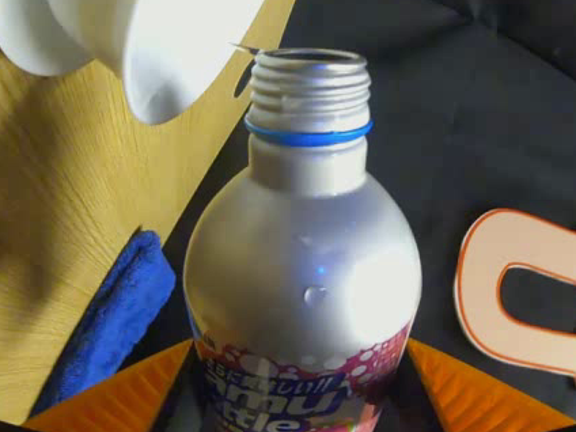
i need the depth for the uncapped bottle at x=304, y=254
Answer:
Roughly 8.6 centimetres from the viewpoint.
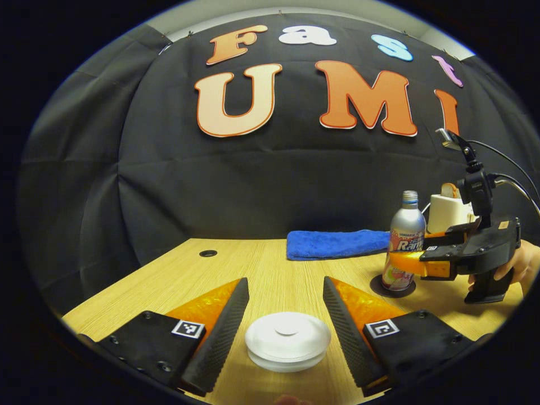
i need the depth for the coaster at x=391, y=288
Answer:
Roughly 23.5 centimetres from the viewpoint.
